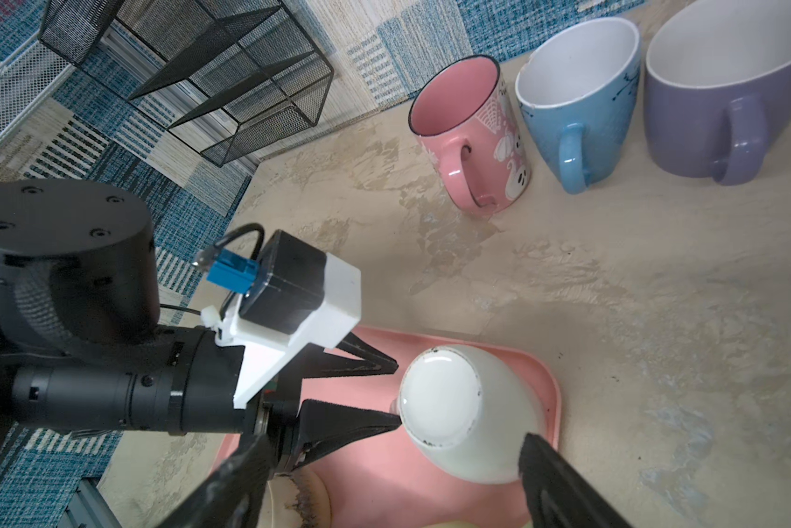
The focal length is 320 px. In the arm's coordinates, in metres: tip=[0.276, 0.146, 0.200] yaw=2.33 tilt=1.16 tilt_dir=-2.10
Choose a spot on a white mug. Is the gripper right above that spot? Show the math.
White mug: at (470, 411)
Going straight down, the gripper lands at: (507, 481)
Gap right in the picture ≈ -0.001 m
Gap up in the picture ≈ 0.027 m
Picture right, in the arm's axes = (cos(yaw), sin(yaw)) = (cos(2.33), sin(2.33)) = (-0.688, 0.725)
Picture up, in the arm's axes = (-sin(yaw), cos(yaw)) = (-0.725, -0.688)
Move = gap right · picture right + gap up · picture up = -0.001 · (-0.688, 0.725) + 0.027 · (-0.725, -0.688) = (-0.019, -0.019) m
Goal = tip + move = (0.276, 0.146) + (-0.019, -0.019) = (0.257, 0.127) m
Distance to move = √((-0.019)² + (-0.019)²) = 0.027 m
Lined up (within 0.02 m)? 0.027 ≥ 0.02, so no
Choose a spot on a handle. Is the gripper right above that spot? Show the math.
Handle: at (750, 137)
Going straight down, the gripper lands at: (507, 481)
Gap right in the picture ≈ 0.176 m
Gap up in the picture ≈ 0.150 m
Picture right, in the arm's axes = (cos(yaw), sin(yaw)) = (cos(2.33), sin(2.33)) = (-0.688, 0.725)
Picture up, in the arm's axes = (-sin(yaw), cos(yaw)) = (-0.725, -0.688)
Move = gap right · picture right + gap up · picture up = 0.176 · (-0.688, 0.725) + 0.150 · (-0.725, -0.688) = (-0.230, 0.024) m
Goal = tip + move = (0.276, 0.146) + (-0.230, 0.024) = (0.046, 0.170) m
Distance to move = √((-0.230)² + 0.024²) = 0.231 m
Lined up (within 0.02 m)? 0.231 ≥ 0.02, so no
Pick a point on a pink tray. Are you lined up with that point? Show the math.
Pink tray: at (392, 495)
Going straight down, the gripper lands at: (507, 481)
Gap right in the picture ≈ -0.116 m
Gap up in the picture ≈ -0.002 m
Picture right, in the arm's axes = (cos(yaw), sin(yaw)) = (cos(2.33), sin(2.33)) = (-0.688, 0.725)
Picture up, in the arm's axes = (-sin(yaw), cos(yaw)) = (-0.725, -0.688)
Move = gap right · picture right + gap up · picture up = -0.116 · (-0.688, 0.725) + (-0.002) · (-0.725, -0.688) = (0.081, -0.083) m
Goal = tip + move = (0.276, 0.146) + (0.081, -0.083) = (0.357, 0.063) m
Distance to move = √(0.081² + (-0.083)²) = 0.116 m
Lined up (within 0.02 m)? 0.116 ≥ 0.02, so no
